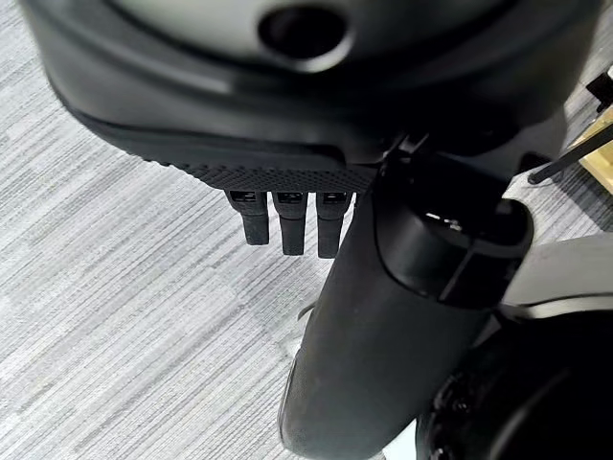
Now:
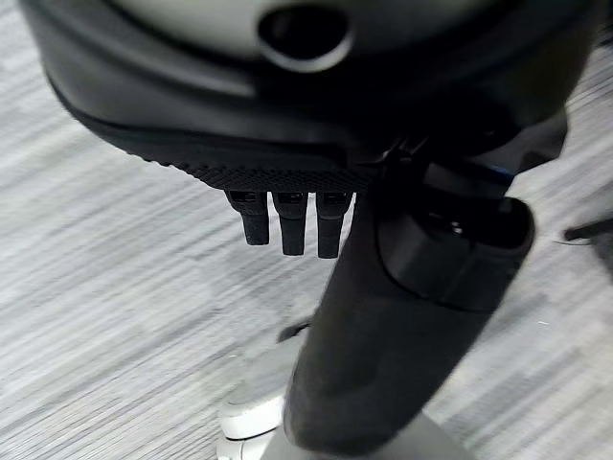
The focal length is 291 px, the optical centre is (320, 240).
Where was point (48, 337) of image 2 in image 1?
[104, 358]
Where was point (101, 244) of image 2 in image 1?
[131, 270]
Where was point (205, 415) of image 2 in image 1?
[250, 396]
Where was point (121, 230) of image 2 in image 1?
[145, 255]
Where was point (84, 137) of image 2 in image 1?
[97, 182]
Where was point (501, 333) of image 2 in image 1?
hidden
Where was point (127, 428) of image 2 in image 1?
[187, 420]
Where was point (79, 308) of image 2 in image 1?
[124, 327]
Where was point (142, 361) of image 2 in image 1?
[187, 362]
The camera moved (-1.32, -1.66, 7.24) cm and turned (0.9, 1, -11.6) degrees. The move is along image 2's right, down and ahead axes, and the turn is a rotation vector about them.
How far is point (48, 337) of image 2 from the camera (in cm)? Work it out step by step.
Same point in image 1: (104, 358)
Lens distortion: small
Corrected for the turn = (104, 358) rotated by (-0.9, -1, 11.6) degrees = (75, 318)
Shift in x = 75 - 48 = 27 px
Pixels from centre = 75 - 320 = -245 px
Depth = (focal length × move right - pixels from centre × move ahead) / shift = (291 × (-1.32) - (-245) × 7.24) / 27 = (-384.12 - (-1773.8)) / 27 = 1389.68 / 27 = 51.5 cm
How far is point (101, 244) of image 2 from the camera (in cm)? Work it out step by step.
Same point in image 1: (131, 270)
Lens distortion: small
Corrected for the turn = (131, 270) rotated by (-0.9, -1, 11.6) degrees = (121, 235)
Shift in x = 121 - 101 = 20 px
Pixels from centre = 121 - 320 = -199 px
Depth = (focal length × move right - pixels from centre × move ahead) / shift = (291 × (-1.32) - (-199) × 7.24) / 20 = (-384.12 - (-1440.76)) / 20 = 1056.64 / 20 = 52.8 cm
